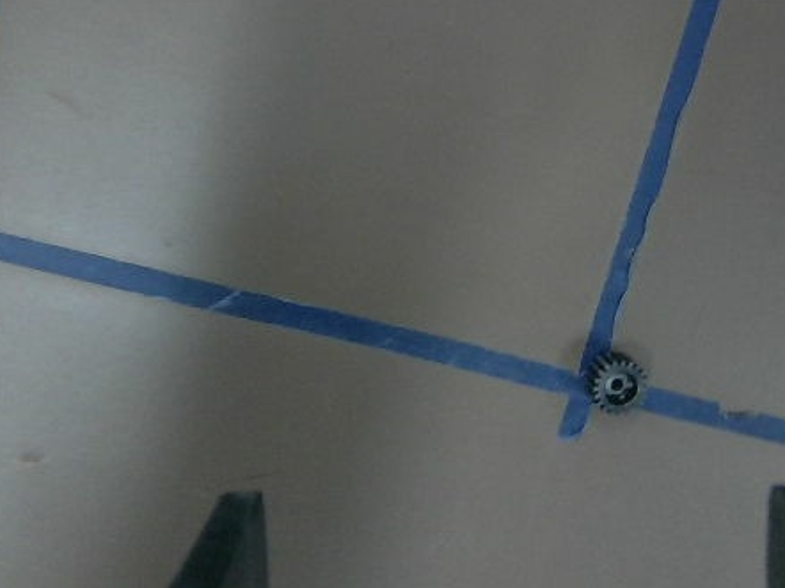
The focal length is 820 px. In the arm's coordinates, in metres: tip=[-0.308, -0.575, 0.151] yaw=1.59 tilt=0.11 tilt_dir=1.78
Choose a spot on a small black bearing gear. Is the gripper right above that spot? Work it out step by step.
Small black bearing gear: at (617, 379)
Going straight down, the gripper lands at: (441, 327)
Offset right in the picture ~ 0.066 m
Offset up in the picture ~ -0.021 m
Picture right, in the arm's axes = (cos(yaw), sin(yaw)) = (cos(1.59), sin(1.59)) = (-0.019, 1.000)
Picture up, in the arm's axes = (-sin(yaw), cos(yaw)) = (-1.000, -0.019)
Move = offset right * picture right + offset up * picture up = 0.066 * (-0.019, 1.000) + (-0.021) * (-1.000, -0.019) = (0.020, 0.066) m
Goal = tip + move = (-0.308, -0.575) + (0.020, 0.066) = (-0.288, -0.509) m
Distance to move = sqrt(0.020**2 + 0.066**2) = 0.069 m
Lined up (within 0.02 m)? 0.069 >= 0.02, so no
